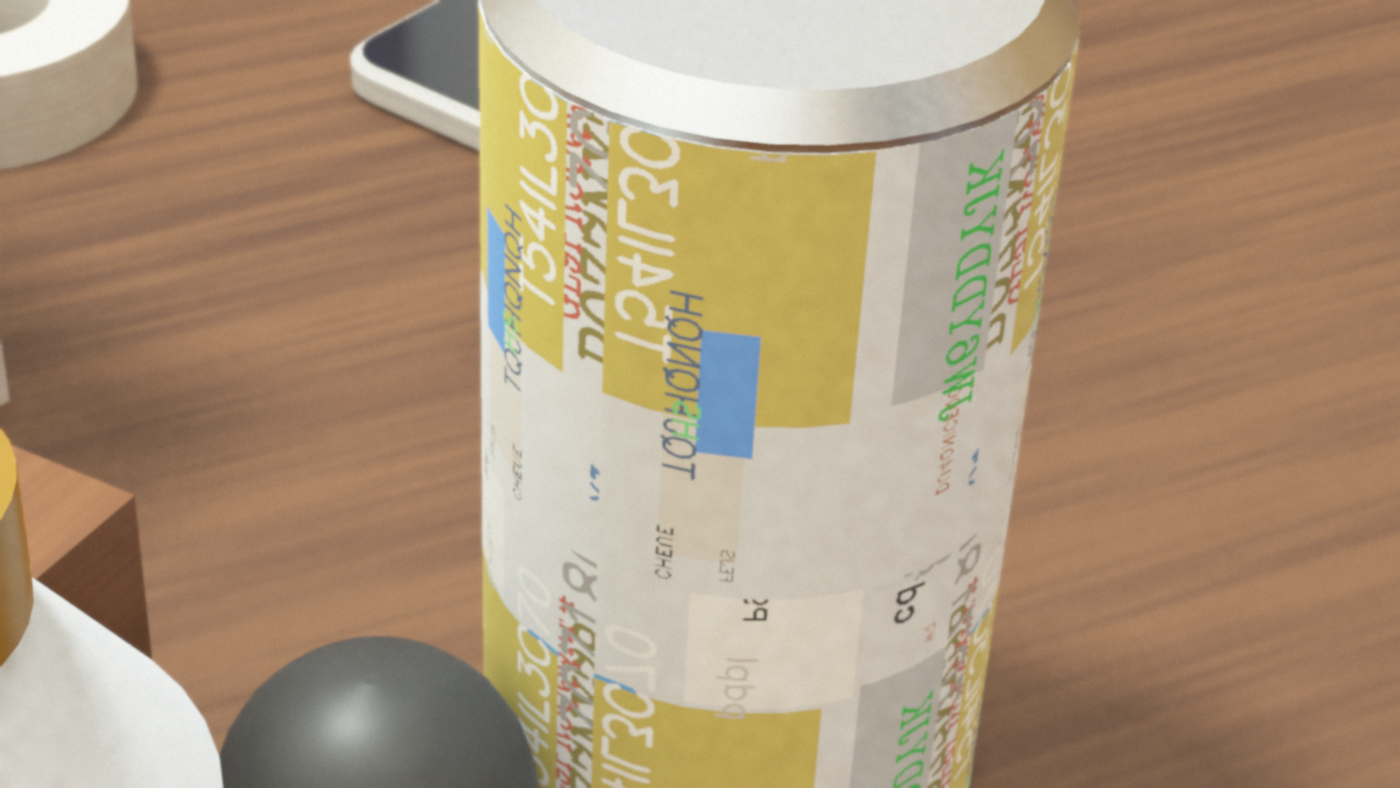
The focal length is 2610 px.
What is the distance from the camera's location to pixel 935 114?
264 mm

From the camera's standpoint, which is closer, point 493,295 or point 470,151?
point 493,295

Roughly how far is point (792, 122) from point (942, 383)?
4.0 centimetres

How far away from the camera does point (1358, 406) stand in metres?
0.431

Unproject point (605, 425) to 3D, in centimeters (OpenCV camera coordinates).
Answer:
(-1.0, 0.3, 28.8)

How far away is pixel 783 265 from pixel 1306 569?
157mm

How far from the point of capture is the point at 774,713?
0.307 metres

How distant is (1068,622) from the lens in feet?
1.259

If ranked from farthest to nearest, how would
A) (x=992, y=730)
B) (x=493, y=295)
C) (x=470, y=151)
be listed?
(x=470, y=151)
(x=992, y=730)
(x=493, y=295)

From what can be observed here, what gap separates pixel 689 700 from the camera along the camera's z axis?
12.05 inches

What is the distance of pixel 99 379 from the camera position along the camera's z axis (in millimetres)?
421

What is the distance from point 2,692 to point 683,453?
9.4 centimetres

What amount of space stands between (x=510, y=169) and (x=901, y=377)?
4.8 centimetres

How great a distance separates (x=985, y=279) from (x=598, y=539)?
0.054 meters

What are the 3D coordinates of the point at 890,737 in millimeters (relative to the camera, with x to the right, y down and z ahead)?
(23, 42, 316)

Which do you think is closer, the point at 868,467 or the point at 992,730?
the point at 868,467

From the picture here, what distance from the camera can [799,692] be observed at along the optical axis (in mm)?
305

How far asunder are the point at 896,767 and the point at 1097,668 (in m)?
0.065

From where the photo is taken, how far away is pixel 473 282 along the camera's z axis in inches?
17.65

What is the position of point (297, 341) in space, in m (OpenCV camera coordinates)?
(-0.067, -0.009, 0.432)

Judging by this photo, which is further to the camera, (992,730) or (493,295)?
(992,730)

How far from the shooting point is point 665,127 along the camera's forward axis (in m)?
0.262

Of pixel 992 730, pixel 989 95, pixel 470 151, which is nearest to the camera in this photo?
pixel 989 95
